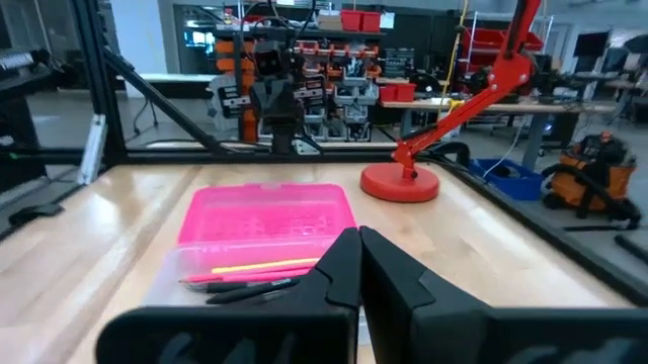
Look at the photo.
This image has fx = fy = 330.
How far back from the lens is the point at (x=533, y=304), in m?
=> I'd estimate 0.344 metres.
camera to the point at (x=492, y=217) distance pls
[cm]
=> The depth is 53.6 centimetres.
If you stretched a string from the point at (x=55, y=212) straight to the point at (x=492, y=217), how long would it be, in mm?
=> Approximately 716 millimetres.
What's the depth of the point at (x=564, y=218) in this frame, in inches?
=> About 103.1 inches.
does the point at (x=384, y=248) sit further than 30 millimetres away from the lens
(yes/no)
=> Yes
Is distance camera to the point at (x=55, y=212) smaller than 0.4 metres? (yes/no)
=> No
